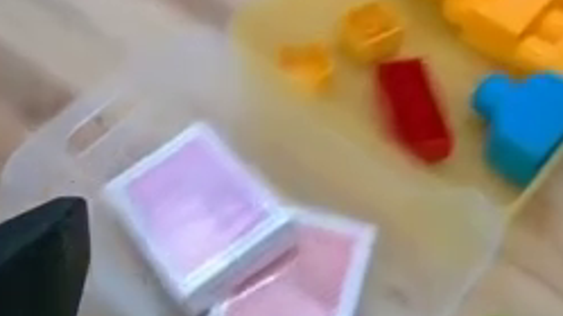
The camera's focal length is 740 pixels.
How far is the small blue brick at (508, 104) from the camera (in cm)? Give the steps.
Real size ≈ 5.7 cm
Edge pixels: (481, 82), (559, 144)
Apparent size = √((559 - 481)² + (144 - 82)²) = 100 px
Distance = focal length · real size / apparent size = 740 · 5.7 / 100 = 42.2 cm
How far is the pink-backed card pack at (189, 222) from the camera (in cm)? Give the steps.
Real size ≈ 6.7 cm
Edge pixels: (146, 254), (256, 175)
Apparent size = √((256 - 146)² + (254 - 175)²) = 135 px
Distance = focal length · real size / apparent size = 740 · 6.7 / 135 = 36.7 cm
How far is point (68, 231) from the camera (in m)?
0.099
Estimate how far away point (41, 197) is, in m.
0.416
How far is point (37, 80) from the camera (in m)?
0.472
